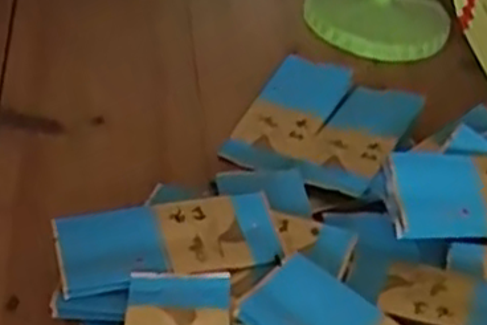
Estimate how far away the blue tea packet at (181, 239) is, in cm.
48.1
